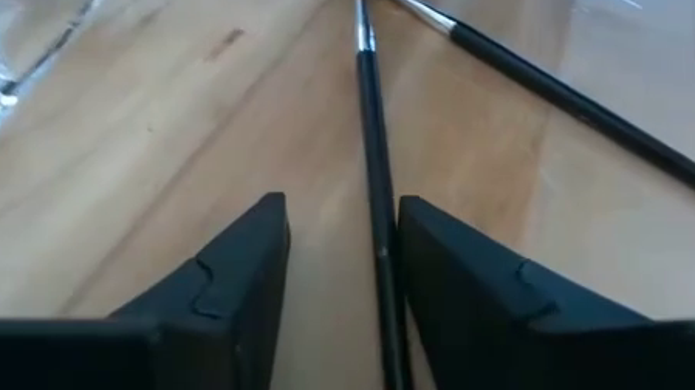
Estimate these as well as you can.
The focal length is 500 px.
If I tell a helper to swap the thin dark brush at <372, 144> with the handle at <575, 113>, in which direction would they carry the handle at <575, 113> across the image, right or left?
left
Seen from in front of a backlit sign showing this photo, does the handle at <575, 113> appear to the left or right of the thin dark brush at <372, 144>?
right
